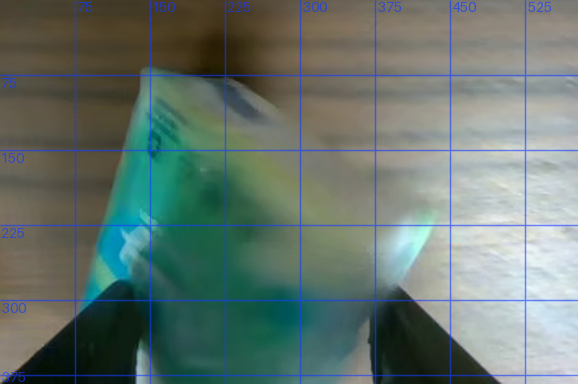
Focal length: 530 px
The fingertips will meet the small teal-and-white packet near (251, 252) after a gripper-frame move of 0.0 inches to the right, 0.7 inches up and 0.2 inches back.
